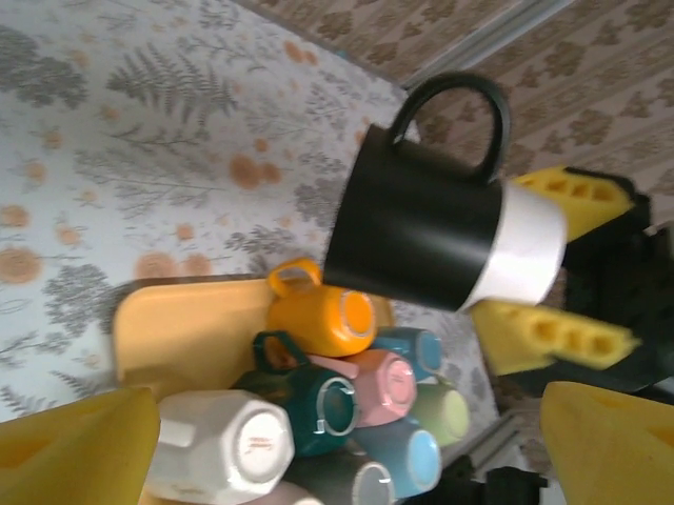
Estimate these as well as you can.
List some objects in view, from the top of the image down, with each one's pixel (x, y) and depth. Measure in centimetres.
- orange mug: [322, 320]; 39.2 cm
- yellow tray: [169, 339]; 36.6 cm
- light blue mug: [422, 348]; 46.8 cm
- pink mug: [383, 381]; 39.4 cm
- dark green mug: [320, 404]; 32.7 cm
- light green mug: [439, 408]; 46.3 cm
- white mug: [217, 447]; 26.3 cm
- light blue mug: [411, 455]; 39.9 cm
- gray mug: [342, 477]; 35.1 cm

